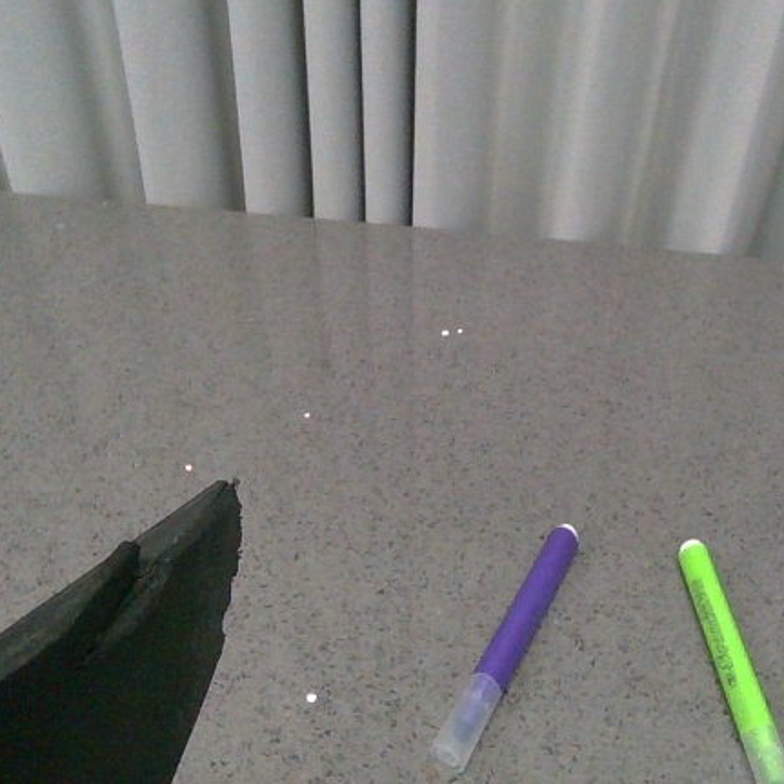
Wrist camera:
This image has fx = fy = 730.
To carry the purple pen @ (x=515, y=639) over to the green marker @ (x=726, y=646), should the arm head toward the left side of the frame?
No.
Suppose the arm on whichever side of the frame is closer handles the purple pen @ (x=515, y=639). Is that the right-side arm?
Yes.
